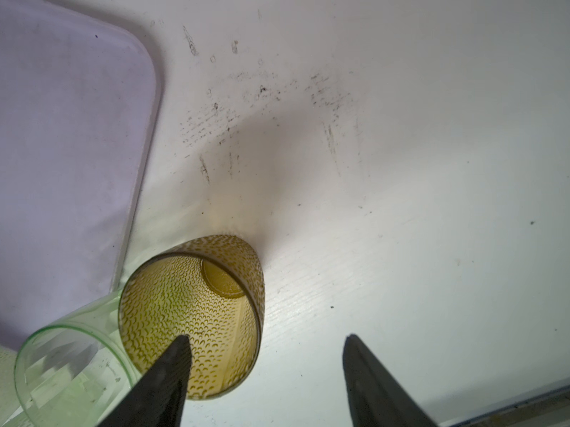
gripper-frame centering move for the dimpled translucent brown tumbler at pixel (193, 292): 53 mm left, 44 mm down
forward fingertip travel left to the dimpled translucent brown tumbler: 72 mm
